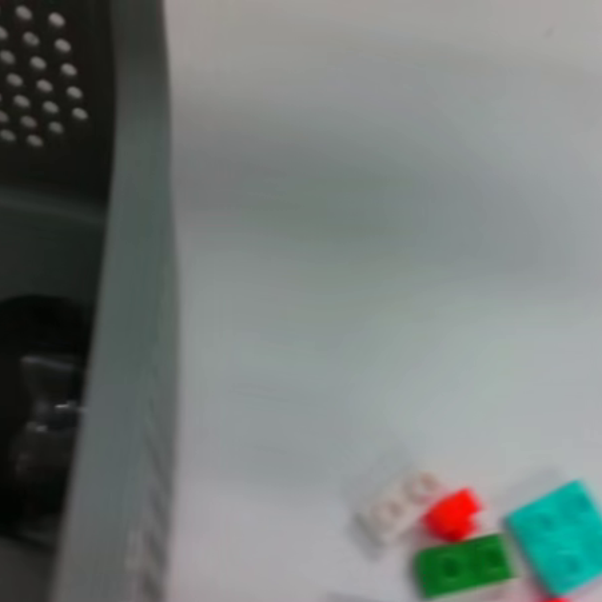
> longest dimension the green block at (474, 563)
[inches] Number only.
1.2
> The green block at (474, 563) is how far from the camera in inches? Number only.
10.6
